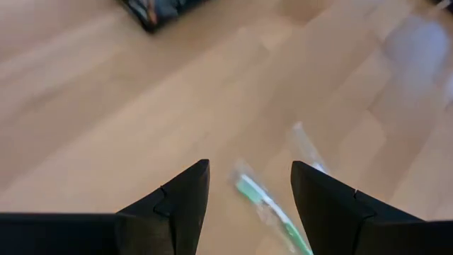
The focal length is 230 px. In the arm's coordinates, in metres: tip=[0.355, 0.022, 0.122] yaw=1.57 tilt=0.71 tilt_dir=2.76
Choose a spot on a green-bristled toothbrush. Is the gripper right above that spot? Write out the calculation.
Green-bristled toothbrush: at (249, 188)
Where the gripper would land: (200, 185)
Gap right in the image ≈ 0.049 m
Gap up in the image ≈ -0.002 m
Image right, in the arm's axes = (cos(yaw), sin(yaw)) = (cos(1.57), sin(1.57)) = (0.001, 1.000)
Image up, in the arm's axes = (-sin(yaw), cos(yaw)) = (-1.000, 0.001)
Move = gap right × image right + gap up × image up = 0.049 × (0.001, 1.000) + (-0.002) × (-1.000, 0.001) = (0.002, 0.049) m
Goal = tip + move = (0.355, 0.022) + (0.002, 0.049) = (0.357, 0.071) m
Distance to move = √(0.002² + 0.049²) = 0.049 m
Lined up (within 0.02 m)? 0.049 ≥ 0.02, so no
